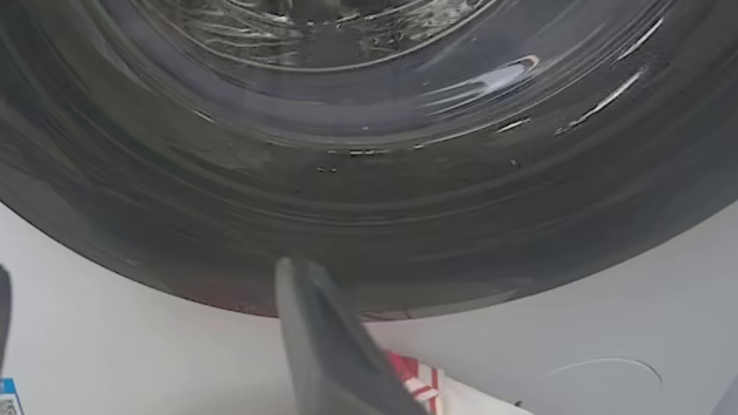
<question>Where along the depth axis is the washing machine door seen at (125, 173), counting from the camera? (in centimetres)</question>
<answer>Approximately 33.0 cm.</answer>
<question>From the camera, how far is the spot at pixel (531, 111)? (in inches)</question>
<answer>15.0 in.</answer>
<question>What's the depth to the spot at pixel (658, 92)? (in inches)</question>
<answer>That's 14.6 in.</answer>
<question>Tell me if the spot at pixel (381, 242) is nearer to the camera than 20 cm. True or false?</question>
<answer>False.</answer>
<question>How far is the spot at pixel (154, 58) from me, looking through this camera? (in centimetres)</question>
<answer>Somewhere near 34.2 cm.</answer>
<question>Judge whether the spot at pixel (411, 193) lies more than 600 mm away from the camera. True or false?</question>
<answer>False.</answer>
